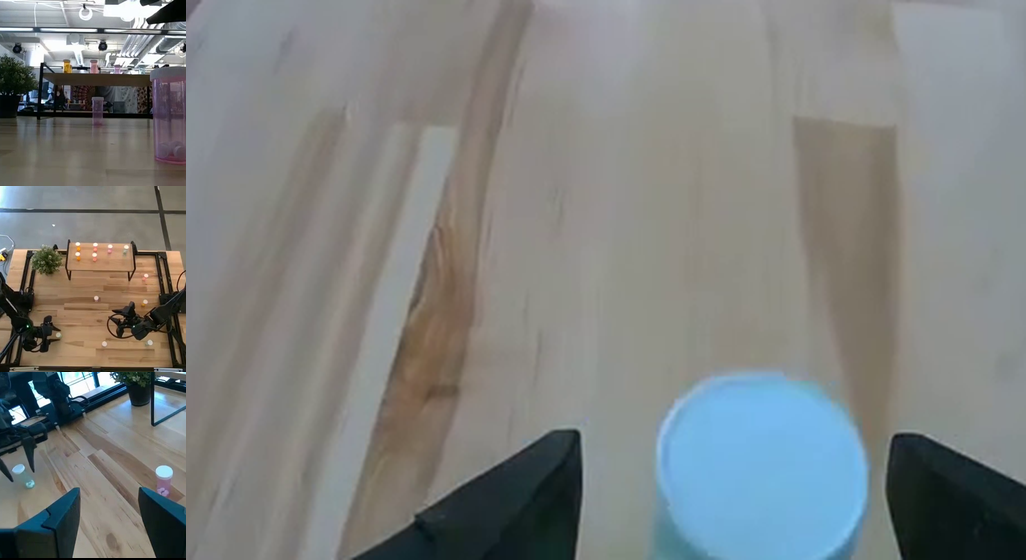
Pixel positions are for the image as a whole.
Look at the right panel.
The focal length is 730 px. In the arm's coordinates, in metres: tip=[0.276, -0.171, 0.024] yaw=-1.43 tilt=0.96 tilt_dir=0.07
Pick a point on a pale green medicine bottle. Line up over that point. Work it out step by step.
Pale green medicine bottle: at (758, 513)
Going straight down, the gripper lands at: (750, 467)
Error right in the picture ≈ -0.003 m
Error up in the picture ≈ -0.015 m
Picture right, in the arm's axes = (cos(yaw), sin(yaw)) = (cos(-1.43), sin(-1.43)) = (0.140, -0.990)
Picture up, in the arm's axes = (-sin(yaw), cos(yaw)) = (0.990, 0.140)
Move = error right × picture right + error up × picture up = -0.003 × (0.140, -0.990) + (-0.015) × (0.990, 0.140) = (-0.015, 0.001) m
New position = tip + move = (0.276, -0.171) + (-0.015, 0.001) = (0.261, -0.170) m
Length of the move = √((-0.015)² + 0.001²) = 0.015 m
Lined up before moving (within 0.02 m)? 0.015 < 0.02, so yes
